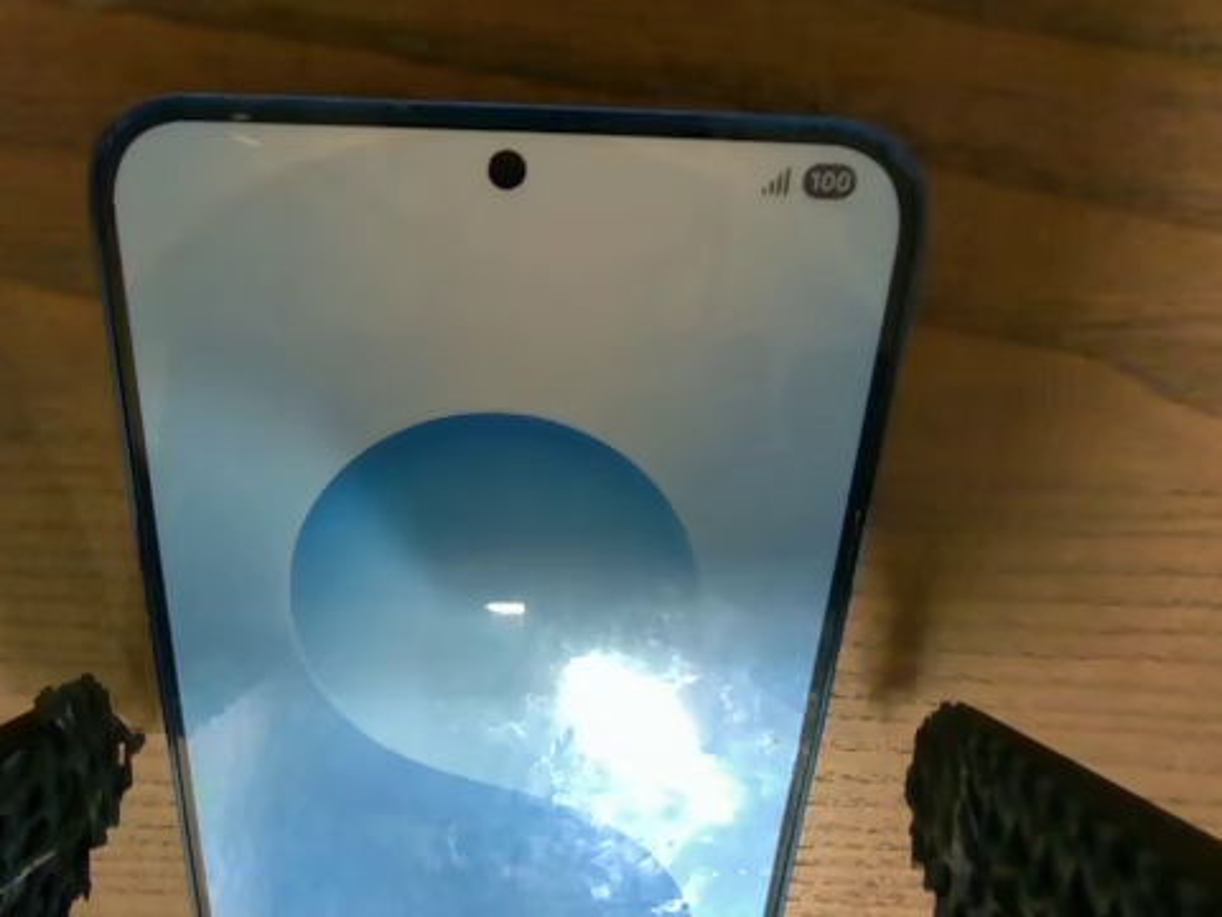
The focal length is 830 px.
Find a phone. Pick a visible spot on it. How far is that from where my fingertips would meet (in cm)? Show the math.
Where the fingertips would meet: at (508, 752), depth ≈ 9.5 cm
Phone: at (512, 329), depth ≈ 7.8 cm
Ahead = object depth - fingertip depth = 7.8 - 9.5 = -1.7 cm
Right of the fingertips ≈ 0.1 cm
Down from the fingertips ≈ -4.6 cm
Distance = √(ahead² + right² + down²) = √((-1.7)² + 0.1² + (-4.6)²) = 4.9 cm
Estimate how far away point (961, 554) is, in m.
0.096
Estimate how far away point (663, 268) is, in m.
0.076
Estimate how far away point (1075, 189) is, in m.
0.081
